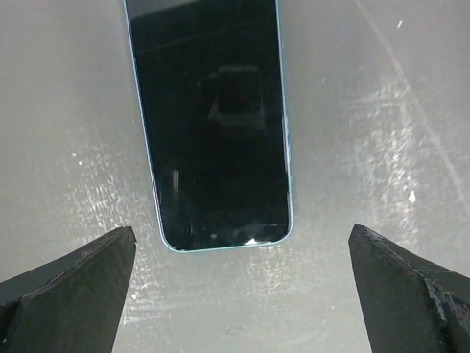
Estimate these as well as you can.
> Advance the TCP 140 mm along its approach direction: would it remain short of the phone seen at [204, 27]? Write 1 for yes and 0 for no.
0
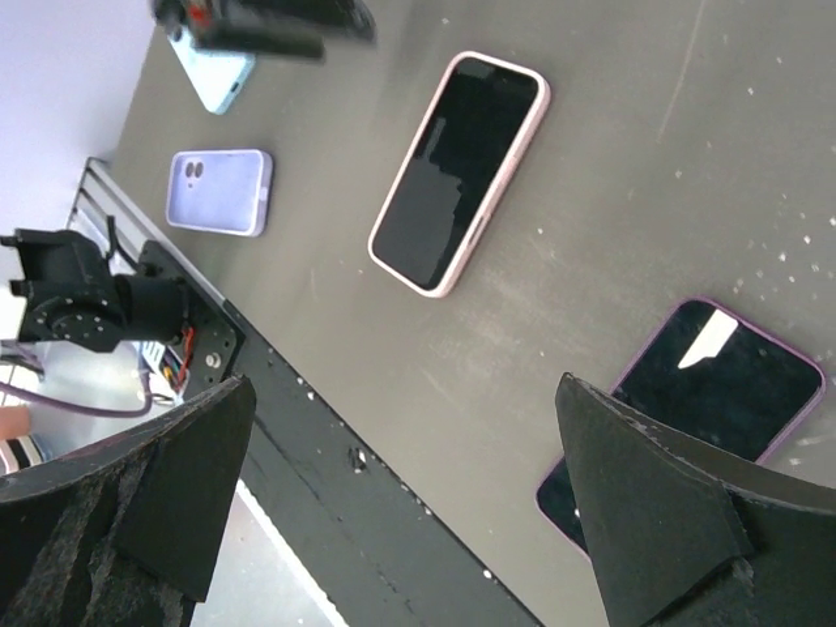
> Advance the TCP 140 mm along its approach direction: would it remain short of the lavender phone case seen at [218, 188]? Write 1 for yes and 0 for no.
1
